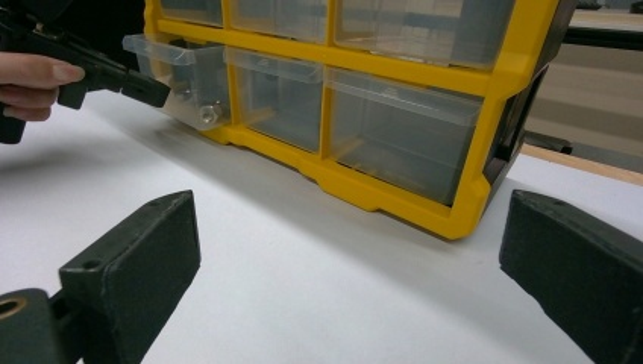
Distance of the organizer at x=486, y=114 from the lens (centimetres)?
Approx. 18.9 cm

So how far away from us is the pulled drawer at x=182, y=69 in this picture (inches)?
Approx. 12.6 in

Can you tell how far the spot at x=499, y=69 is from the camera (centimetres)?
Approx. 17.6 cm

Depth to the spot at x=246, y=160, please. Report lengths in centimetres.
Approx. 34.1 cm

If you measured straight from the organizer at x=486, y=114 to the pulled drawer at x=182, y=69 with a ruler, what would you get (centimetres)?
Approx. 27.5 cm

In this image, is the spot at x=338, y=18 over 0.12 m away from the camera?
Yes

